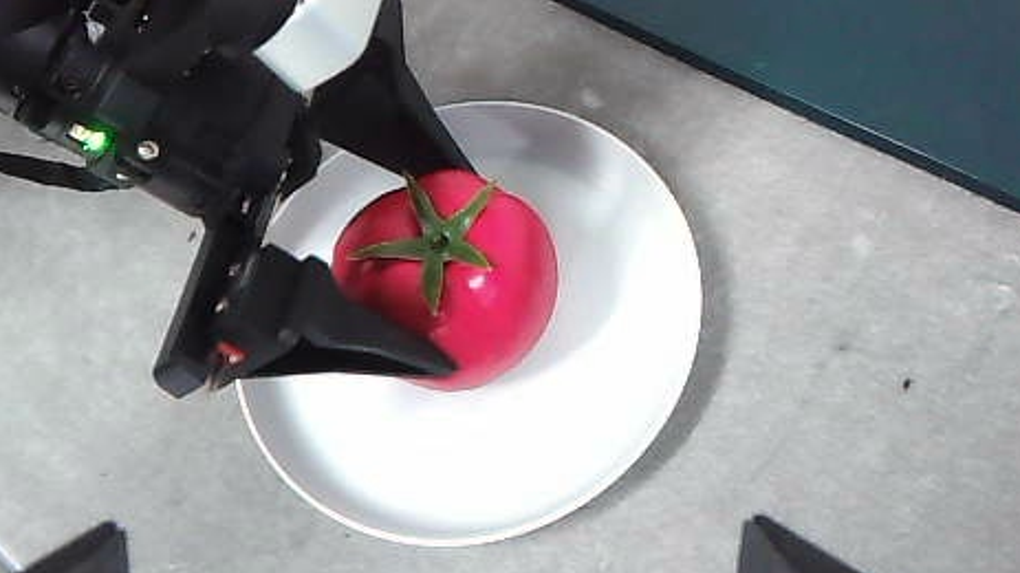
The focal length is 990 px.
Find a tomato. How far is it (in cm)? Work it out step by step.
Location: (448, 254)
Opposite edges: (392, 193), (524, 356)
Size in pixels = sqrt((524 - 392)**2 + (356 - 193)**2) = 210 px
Physical size ~ 7.3 cm
Depth = focal length * physical size / size in pixels = 990 * 7.3 / 210 = 34.4 cm
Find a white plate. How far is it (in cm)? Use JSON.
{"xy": [408, 463], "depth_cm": 37.8}
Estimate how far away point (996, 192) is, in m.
0.356
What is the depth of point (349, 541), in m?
0.376
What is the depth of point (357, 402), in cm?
39.4
